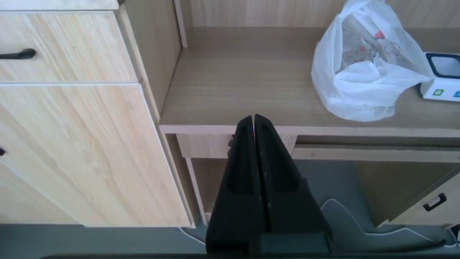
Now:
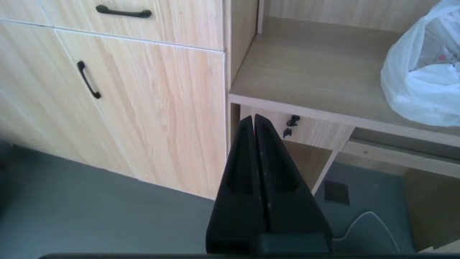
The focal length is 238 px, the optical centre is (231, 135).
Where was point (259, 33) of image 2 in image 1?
[185, 47]
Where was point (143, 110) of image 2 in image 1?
[65, 157]
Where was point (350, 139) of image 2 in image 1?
[296, 146]
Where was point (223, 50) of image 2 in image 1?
[138, 82]
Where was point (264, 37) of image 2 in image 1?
[191, 51]
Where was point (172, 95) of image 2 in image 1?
[95, 136]
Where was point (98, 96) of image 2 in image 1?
[2, 152]
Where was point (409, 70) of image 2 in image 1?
[335, 71]
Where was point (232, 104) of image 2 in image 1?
[167, 135]
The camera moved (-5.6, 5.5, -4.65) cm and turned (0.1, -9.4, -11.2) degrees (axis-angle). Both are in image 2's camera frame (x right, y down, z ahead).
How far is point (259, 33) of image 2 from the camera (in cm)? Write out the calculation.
In image 1: (185, 47)
Lens distortion: small
Corrected for the turn = (185, 47) rotated by (-0.1, 9.4, 11.2) degrees = (242, 45)
Shift in x = 242 − 259 = -17 px
Pixels from centre = 242 − 231 = 11 px
Depth = (focal length × move right − pixels from centre × move ahead) / shift = (238 × (-5.6) − 11 × (-4.65)) / (-17) = (-1332.8 − (-51.15)) / (-17) = -1281.65 / (-17) = 75.4 cm
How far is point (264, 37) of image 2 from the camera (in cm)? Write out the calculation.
In image 1: (191, 51)
Lens distortion: small
Corrected for the turn = (191, 51) rotated by (-0.1, 9.4, 11.2) degrees = (247, 50)
Shift in x = 247 − 264 = -17 px
Pixels from centre = 247 − 231 = 16 px
Depth = (focal length × move right − pixels from centre × move ahead) / shift = (238 × (-5.6) − 16 × (-4.65)) / (-17) = (-1332.8 − (-74.4)) / (-17) = -1258.4 / (-17) = 74.0 cm
